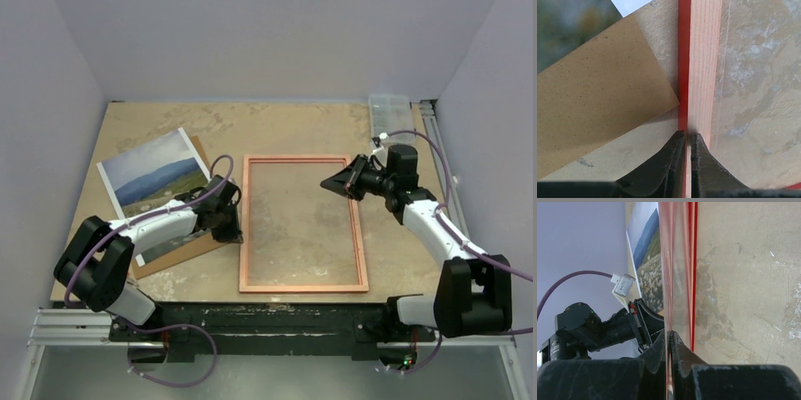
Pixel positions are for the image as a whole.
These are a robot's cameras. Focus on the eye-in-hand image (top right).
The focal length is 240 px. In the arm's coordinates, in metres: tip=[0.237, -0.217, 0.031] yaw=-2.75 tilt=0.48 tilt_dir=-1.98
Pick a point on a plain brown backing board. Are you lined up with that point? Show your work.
Plain brown backing board: at (571, 106)
Going straight down, the gripper lands at: (680, 122)
Offset right in the picture ~ -0.060 m
Offset up in the picture ~ 0.026 m
Picture right, in the arm's axes = (cos(yaw), sin(yaw)) = (cos(-2.75), sin(-2.75)) = (-0.924, -0.382)
Picture up, in the arm's axes = (-sin(yaw), cos(yaw)) = (0.382, -0.924)
Move = offset right * picture right + offset up * picture up = -0.060 * (-0.924, -0.382) + 0.026 * (0.382, -0.924) = (0.065, -0.001) m
Goal = tip + move = (0.237, -0.217) + (0.065, -0.001) = (0.302, -0.218) m
Length of the move = sqrt(0.065**2 + (-0.001)**2) = 0.065 m
Lined up (within 0.02 m)? 0.065 >= 0.02, so no
